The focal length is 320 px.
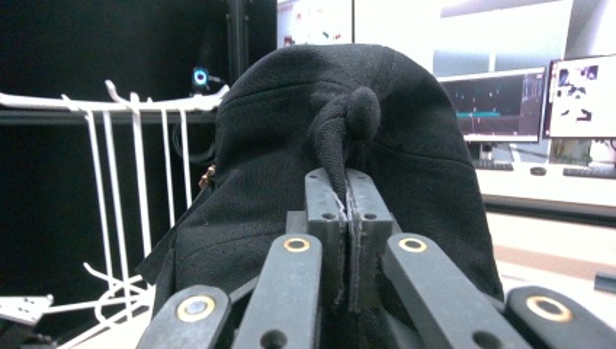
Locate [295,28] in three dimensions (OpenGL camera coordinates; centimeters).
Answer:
(-8.9, 110.2, -238.2)

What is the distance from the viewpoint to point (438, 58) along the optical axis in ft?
6.564

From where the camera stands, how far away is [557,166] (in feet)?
4.941

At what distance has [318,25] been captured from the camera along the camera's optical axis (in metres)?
2.279

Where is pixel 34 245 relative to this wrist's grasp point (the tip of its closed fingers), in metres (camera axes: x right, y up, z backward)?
(-0.779, -0.193, -0.770)

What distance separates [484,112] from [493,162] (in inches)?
10.19

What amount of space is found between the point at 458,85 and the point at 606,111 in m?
0.624

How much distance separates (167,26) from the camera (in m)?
1.105

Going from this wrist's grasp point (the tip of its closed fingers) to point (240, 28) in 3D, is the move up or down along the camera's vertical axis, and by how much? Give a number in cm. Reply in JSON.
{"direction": "up", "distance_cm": 49.7}

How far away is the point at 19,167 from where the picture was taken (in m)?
0.865

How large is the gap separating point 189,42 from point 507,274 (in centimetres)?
154.6

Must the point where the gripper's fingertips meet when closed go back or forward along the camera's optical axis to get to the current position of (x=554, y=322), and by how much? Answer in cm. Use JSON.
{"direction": "back", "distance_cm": 6.1}

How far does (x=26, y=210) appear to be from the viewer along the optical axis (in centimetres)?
87.4

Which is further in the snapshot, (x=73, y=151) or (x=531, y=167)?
(x=531, y=167)

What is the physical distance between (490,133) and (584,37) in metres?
0.737

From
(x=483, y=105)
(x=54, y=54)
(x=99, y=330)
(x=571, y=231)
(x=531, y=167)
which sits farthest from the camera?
(x=483, y=105)

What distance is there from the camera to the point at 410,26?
2.062m

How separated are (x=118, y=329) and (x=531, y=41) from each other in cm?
223.5

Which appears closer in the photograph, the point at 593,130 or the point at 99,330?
the point at 99,330

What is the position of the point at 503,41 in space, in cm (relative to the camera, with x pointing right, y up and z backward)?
(113.3, 76.8, -181.3)

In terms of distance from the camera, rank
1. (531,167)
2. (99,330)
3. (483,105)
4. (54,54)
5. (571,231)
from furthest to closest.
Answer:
(483,105) → (531,167) → (571,231) → (54,54) → (99,330)

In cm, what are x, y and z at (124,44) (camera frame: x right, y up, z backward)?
(-58.5, 41.4, -100.0)

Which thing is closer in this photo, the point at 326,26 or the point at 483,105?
the point at 483,105

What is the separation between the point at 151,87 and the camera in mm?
1071

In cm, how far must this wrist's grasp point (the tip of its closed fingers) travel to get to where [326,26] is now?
239.1

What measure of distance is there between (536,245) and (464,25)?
1370mm

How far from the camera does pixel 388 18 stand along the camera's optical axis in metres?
2.124
